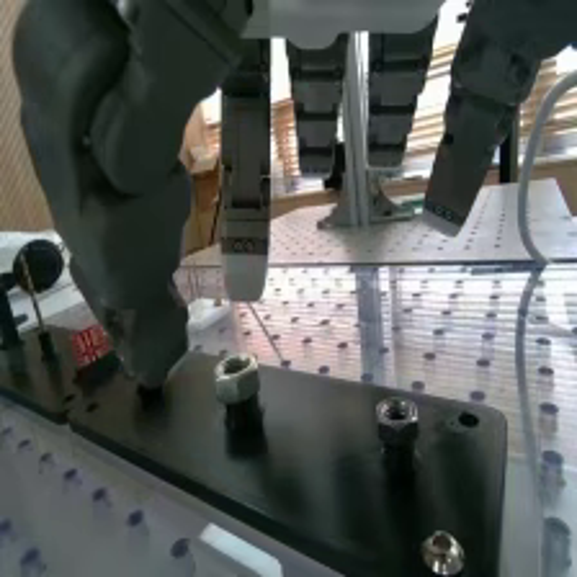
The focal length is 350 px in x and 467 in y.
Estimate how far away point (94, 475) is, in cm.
15.0
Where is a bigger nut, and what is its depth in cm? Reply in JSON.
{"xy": [238, 374], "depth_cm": 14.6}
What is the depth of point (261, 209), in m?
0.141
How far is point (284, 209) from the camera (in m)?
2.859
